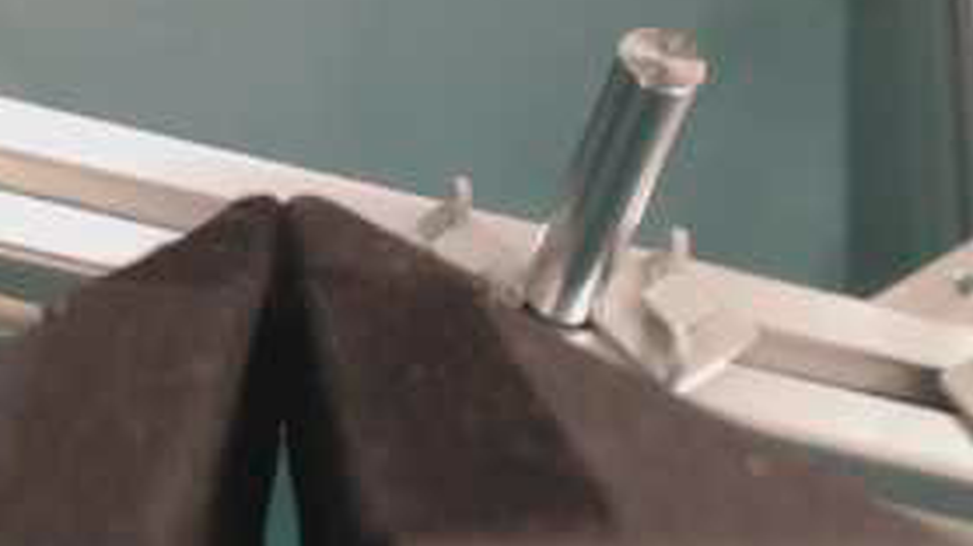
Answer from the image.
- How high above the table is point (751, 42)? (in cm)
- 0.0cm
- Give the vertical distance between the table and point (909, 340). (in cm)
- 2.9cm
